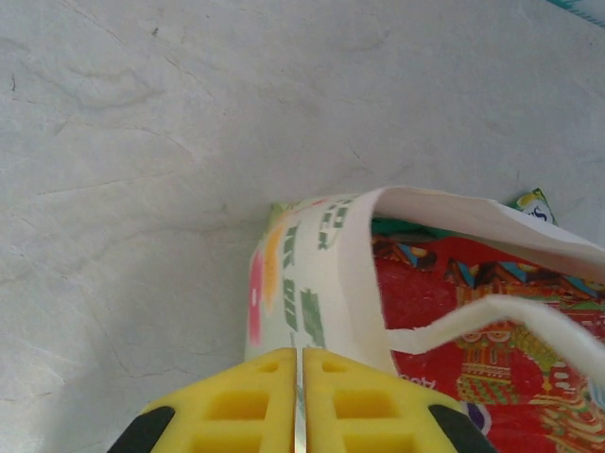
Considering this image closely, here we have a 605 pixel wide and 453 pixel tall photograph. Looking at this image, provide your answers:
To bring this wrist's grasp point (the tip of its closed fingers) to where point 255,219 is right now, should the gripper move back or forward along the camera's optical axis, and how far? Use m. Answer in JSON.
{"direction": "forward", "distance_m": 0.244}

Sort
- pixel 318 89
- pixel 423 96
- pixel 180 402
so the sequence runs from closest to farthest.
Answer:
pixel 180 402, pixel 318 89, pixel 423 96

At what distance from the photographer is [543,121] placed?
47.2 centimetres

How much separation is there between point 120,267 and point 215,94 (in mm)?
167

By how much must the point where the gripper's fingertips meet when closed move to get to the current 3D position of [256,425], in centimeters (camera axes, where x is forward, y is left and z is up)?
(-3.4, 0.7, 0.4)

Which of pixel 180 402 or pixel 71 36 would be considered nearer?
pixel 180 402

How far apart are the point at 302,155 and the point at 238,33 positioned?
0.124m

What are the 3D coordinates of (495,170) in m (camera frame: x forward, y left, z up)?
(0.442, -0.238, 0.069)

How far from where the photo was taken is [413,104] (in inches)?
15.78

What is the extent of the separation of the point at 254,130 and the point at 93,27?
0.492ft

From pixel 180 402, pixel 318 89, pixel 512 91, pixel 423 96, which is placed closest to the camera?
pixel 180 402

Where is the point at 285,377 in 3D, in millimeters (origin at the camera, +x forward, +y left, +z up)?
(73, 2, -30)

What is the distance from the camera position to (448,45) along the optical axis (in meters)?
0.419

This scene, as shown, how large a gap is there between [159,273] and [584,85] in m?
0.590

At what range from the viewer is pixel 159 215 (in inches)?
12.12

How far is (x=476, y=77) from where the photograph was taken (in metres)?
0.433

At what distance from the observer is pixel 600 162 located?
0.512m

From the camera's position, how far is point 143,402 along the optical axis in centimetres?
30.1

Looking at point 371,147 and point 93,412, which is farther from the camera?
point 371,147

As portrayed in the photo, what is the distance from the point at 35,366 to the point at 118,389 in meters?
0.062

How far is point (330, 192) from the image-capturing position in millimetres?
364

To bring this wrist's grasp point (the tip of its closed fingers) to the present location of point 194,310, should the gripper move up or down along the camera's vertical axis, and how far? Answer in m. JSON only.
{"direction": "down", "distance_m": 0.035}

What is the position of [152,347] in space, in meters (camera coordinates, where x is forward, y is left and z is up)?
(0.305, 0.119, -0.099)

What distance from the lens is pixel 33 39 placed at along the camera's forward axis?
0.912 ft

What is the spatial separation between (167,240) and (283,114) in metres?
0.155

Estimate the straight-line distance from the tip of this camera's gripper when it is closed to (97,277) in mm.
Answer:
254

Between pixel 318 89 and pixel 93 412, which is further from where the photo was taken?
pixel 318 89
